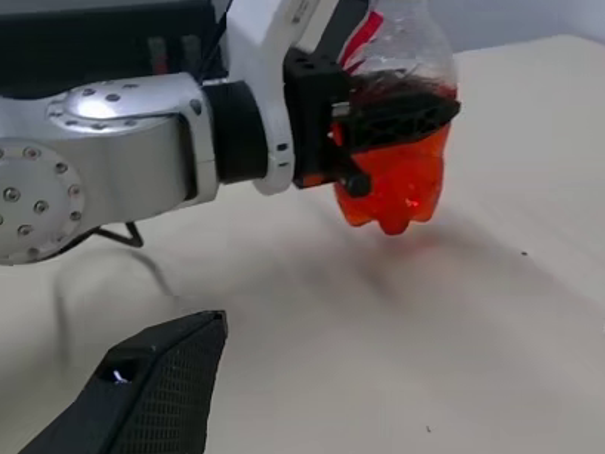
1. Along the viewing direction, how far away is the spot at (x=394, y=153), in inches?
12.6in
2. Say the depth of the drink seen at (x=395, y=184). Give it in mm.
329mm
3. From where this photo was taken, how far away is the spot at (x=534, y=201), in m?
0.417m
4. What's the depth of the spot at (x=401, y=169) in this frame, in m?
0.325m
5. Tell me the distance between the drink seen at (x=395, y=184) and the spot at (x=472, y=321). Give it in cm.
8.8cm
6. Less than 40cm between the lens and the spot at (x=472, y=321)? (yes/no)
Yes
